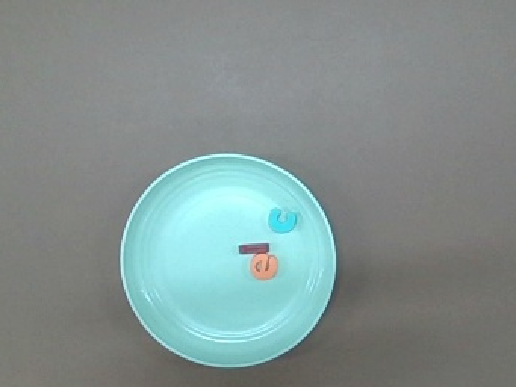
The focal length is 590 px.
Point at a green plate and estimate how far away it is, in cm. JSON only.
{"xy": [194, 292], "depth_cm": 55.7}
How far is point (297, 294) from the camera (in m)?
0.550
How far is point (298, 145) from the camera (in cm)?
54.7
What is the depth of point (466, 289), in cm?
55.3
